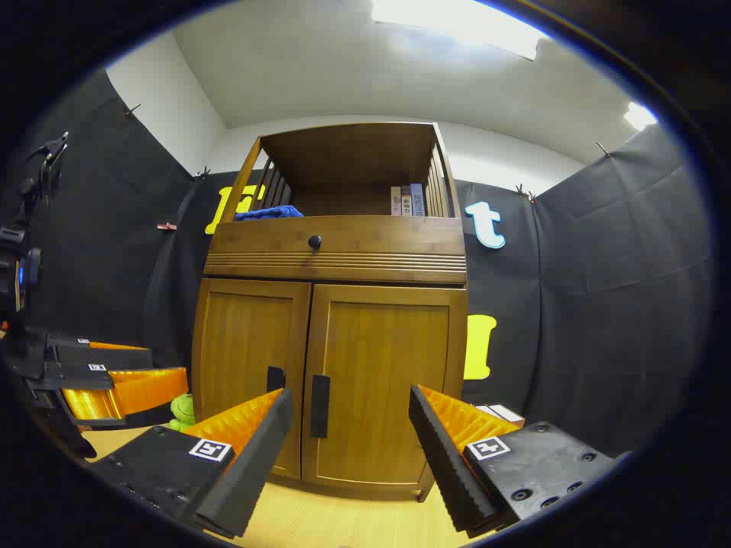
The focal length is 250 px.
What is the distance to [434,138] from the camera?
2.163 feet

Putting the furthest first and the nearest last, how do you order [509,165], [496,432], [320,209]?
[509,165] > [320,209] > [496,432]

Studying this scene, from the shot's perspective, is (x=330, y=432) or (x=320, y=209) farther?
(x=320, y=209)

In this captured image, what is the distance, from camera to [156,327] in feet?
2.506

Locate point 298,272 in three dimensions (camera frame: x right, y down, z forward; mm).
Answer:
(-129, -4, 454)

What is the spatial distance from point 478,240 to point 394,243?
0.777 m

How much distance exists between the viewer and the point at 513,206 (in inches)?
44.68

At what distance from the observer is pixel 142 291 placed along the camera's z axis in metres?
0.739

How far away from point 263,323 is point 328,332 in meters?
0.130

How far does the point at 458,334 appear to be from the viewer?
38.9cm

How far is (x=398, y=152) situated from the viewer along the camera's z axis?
2.523 ft

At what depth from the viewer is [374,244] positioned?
46.2cm

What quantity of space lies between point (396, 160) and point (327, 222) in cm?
51.8

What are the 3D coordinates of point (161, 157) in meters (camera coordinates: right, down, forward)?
(-1.030, -0.695, 0.779)

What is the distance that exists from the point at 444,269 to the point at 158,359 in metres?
1.185

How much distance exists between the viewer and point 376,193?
0.978m

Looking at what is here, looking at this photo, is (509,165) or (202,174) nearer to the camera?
(202,174)

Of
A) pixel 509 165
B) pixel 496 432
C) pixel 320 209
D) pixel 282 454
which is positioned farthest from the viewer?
pixel 509 165

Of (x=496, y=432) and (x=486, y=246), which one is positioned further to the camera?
(x=486, y=246)

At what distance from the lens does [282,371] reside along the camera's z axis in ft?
1.210

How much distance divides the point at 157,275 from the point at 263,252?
0.817 m

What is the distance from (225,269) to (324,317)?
0.258 m

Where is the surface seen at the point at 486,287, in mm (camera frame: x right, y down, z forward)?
(538, 64, 992)
